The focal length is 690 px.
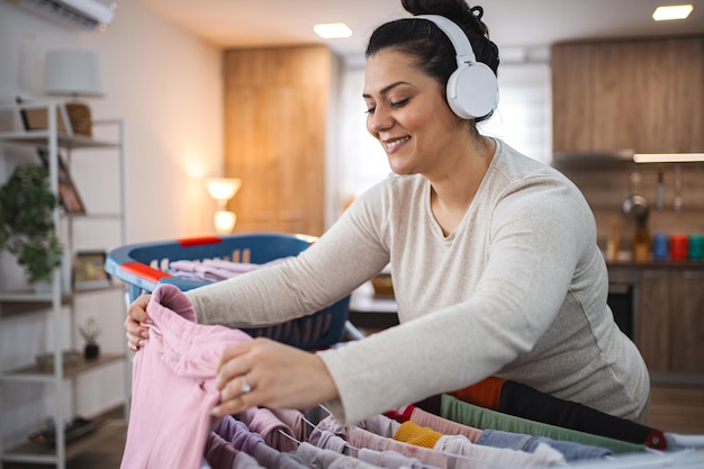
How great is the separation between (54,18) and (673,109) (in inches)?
170

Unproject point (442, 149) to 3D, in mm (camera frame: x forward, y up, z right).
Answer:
(1121, 140, 148)

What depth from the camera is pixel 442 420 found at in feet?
3.27

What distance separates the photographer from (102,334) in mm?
4090

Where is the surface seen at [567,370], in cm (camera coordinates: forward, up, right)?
(111, -22, 35)

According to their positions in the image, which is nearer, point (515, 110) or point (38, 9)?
point (38, 9)

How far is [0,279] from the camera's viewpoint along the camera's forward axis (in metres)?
3.24

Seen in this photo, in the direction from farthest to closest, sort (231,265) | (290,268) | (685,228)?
(685,228) > (231,265) > (290,268)

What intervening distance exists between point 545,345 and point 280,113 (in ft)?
16.1

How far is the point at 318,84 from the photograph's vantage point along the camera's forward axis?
18.4 feet

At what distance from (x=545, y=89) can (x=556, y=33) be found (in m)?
0.70

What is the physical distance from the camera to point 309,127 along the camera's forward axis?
5.69 meters

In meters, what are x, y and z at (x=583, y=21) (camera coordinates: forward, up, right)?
(4.79, 1.48, 1.61)

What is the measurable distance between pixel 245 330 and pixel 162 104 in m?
3.60

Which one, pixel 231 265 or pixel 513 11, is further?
pixel 513 11

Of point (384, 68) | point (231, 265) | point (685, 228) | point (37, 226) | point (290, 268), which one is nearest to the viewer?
point (384, 68)

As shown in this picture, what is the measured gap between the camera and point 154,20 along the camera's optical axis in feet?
15.5

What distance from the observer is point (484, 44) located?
120 cm

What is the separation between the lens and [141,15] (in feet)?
14.9

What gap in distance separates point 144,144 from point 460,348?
4.21 metres

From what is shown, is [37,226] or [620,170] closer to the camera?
[37,226]

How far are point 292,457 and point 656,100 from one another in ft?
16.8

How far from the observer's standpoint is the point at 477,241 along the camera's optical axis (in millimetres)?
1090
